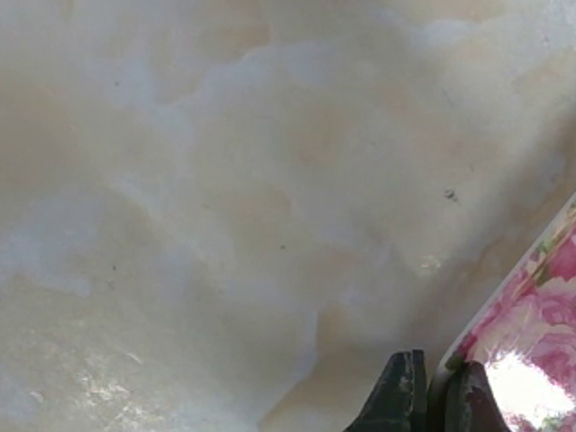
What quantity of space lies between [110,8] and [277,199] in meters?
0.04

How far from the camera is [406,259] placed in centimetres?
14.5

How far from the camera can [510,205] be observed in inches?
5.61

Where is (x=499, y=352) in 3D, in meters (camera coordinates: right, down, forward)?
(0.041, 0.026, 0.144)

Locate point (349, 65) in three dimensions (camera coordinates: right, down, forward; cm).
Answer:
(1.1, -2.6, 13.8)

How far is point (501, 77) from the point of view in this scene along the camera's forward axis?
0.452ft

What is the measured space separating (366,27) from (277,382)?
0.222ft

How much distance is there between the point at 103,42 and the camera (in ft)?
0.45

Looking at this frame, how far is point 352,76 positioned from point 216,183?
31 mm

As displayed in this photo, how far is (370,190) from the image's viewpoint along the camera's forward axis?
142mm

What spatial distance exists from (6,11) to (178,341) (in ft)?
0.20

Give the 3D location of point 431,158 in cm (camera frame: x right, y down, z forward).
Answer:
(2.7, -1.1, 14.1)

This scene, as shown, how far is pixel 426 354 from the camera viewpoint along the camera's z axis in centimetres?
14.8

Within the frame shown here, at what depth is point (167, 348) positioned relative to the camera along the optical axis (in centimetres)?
14.9

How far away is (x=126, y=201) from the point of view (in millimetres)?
143

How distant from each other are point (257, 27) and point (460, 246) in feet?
0.17

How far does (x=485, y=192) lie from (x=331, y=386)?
48 mm

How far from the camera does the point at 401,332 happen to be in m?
0.15
